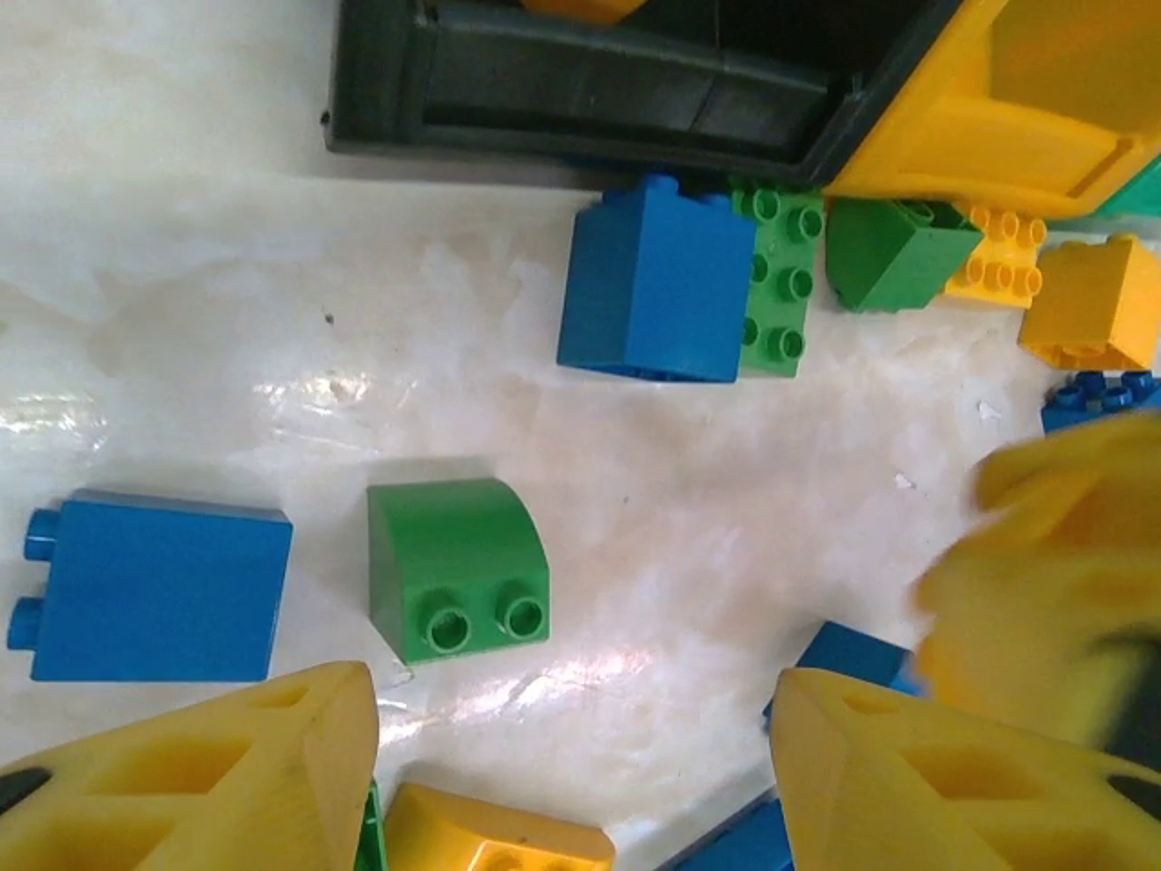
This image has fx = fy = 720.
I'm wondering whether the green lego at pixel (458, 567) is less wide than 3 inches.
Yes
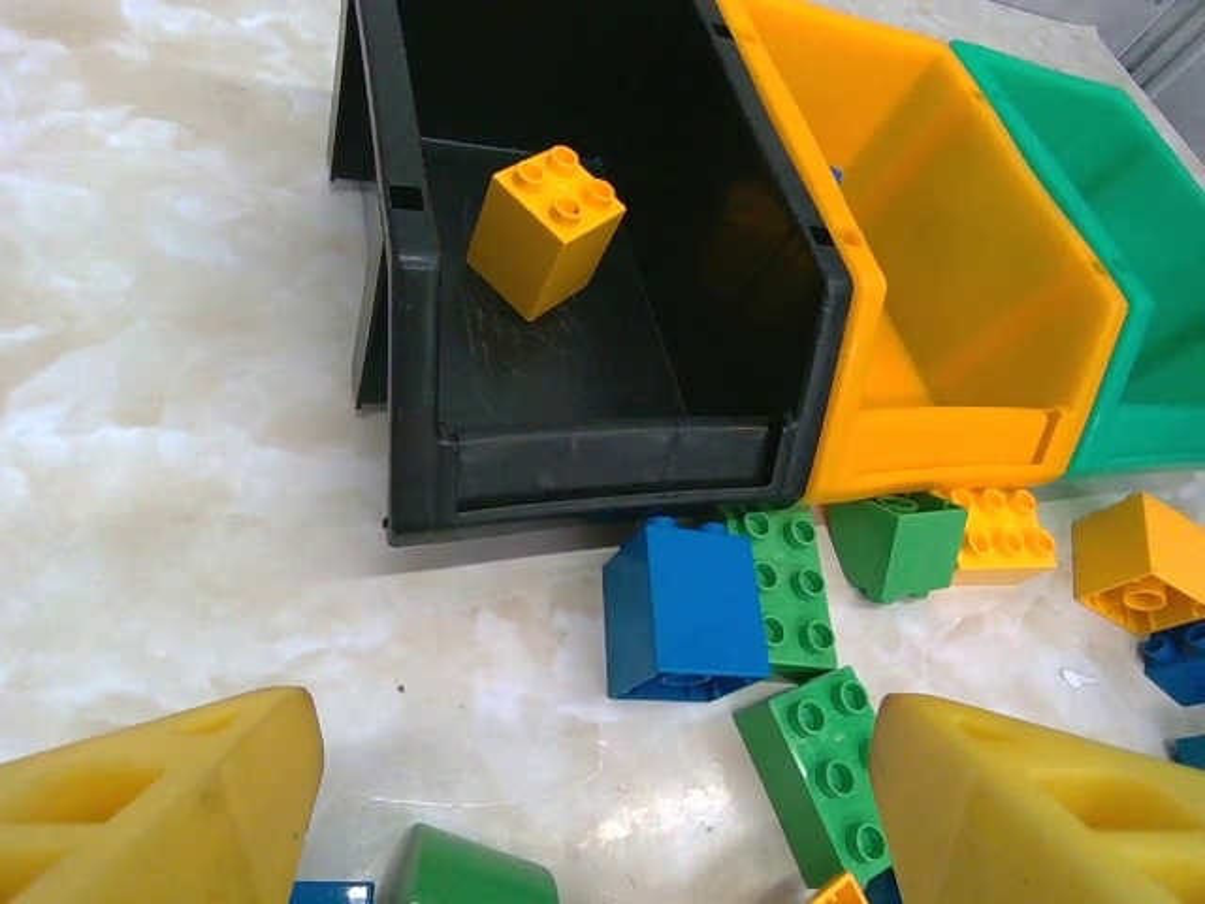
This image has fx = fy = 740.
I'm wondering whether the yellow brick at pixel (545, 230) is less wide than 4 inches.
Yes
